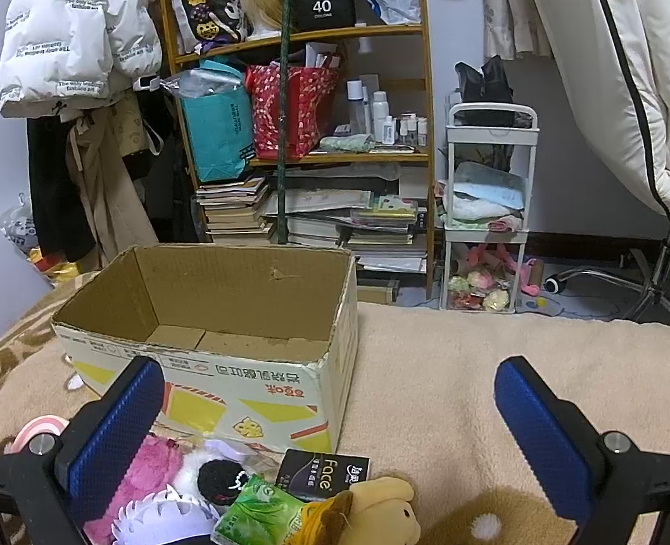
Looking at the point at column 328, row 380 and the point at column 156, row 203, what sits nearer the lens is the point at column 328, row 380.
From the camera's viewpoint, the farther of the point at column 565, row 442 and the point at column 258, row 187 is the point at column 258, row 187.
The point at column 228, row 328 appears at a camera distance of 41.6 centimetres.
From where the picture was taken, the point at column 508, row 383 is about 9.9 centimetres away.
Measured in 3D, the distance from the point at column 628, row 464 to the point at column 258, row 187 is 106.9 centimetres.
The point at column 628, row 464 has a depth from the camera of 5.5 centimetres.
